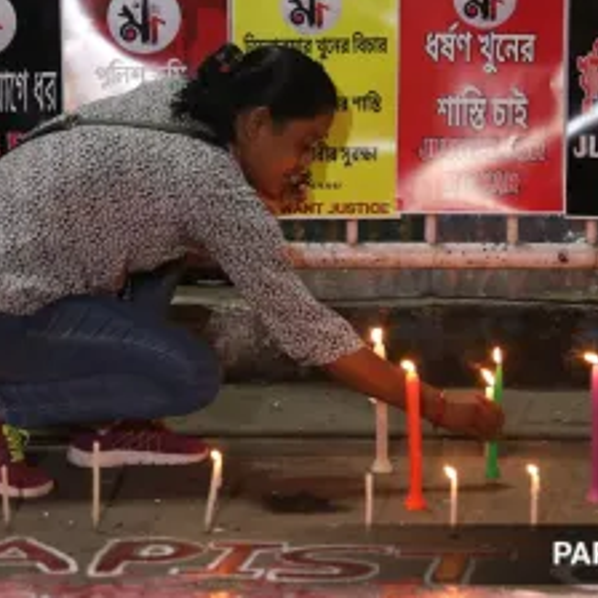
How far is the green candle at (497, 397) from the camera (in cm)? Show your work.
Opposite edges: (497, 345), (492, 481)
True size ≈ 38.7 cm
Apparent size = √((497 − 492)² + (481 − 345)²) = 136 px
Focal length ≈ 1810 px
Depth = focal length × true size ÷ apparent size = 1810 × 38.7 ÷ 136 = 515.1 cm
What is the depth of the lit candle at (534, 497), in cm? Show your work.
Opposite edges: (532, 463), (536, 524)
True size ≈ 15.1 cm
Apparent size = √((536 − 532)² + (524 − 463)²) = 61 px
Depth = focal length × true size ÷ apparent size = 1810 × 15.1 ÷ 61 = 448.0 cm
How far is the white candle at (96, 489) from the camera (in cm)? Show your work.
Opposite edges: (96, 439), (96, 528)
True size ≈ 23.2 cm
Apparent size = 528 − 439 = 89 px
Depth = focal length × true size ÷ apparent size = 1810 × 23.2 ÷ 89 = 471.8 cm
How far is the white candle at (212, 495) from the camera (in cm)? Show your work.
Opposite edges: (217, 448), (210, 531)
True size ≈ 21.7 cm
Apparent size = √((217 − 210)² + (531 − 448)²) = 83 px
Depth = focal length × true size ÷ apparent size = 1810 × 21.7 ÷ 83 = 473.2 cm
